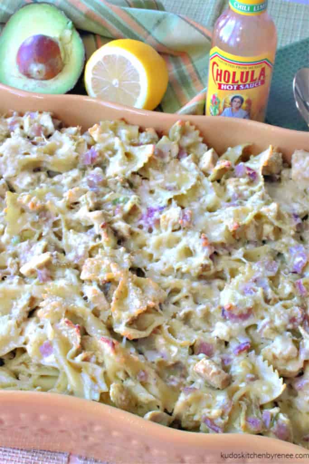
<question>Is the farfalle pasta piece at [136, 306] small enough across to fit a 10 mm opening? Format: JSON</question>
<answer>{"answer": false}</answer>
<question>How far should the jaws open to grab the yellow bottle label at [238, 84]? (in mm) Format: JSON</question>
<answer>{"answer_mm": 46}</answer>
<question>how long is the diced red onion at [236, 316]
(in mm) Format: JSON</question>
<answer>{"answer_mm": 18}</answer>
